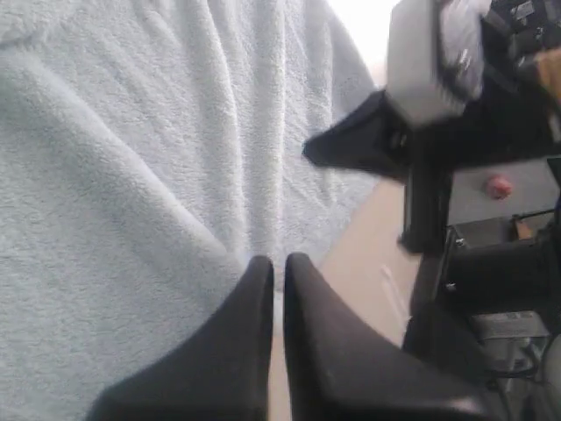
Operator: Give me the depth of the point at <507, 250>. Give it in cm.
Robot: Approx. 40.4 cm.
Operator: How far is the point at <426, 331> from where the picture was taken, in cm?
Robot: Approx. 38.8 cm.
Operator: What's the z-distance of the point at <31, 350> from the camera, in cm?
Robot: Approx. 18.5 cm.
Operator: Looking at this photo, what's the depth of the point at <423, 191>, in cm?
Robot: Approx. 22.2 cm.
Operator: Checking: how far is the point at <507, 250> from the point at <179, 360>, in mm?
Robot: Approx. 409 mm.
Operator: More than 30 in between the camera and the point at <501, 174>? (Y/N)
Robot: Y.
